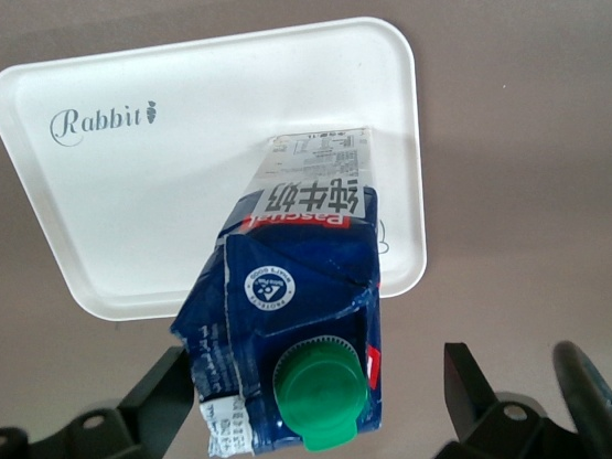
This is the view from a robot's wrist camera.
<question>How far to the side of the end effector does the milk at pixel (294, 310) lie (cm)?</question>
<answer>left 0.7 centimeters</answer>
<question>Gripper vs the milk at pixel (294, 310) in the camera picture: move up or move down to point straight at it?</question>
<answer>up</answer>
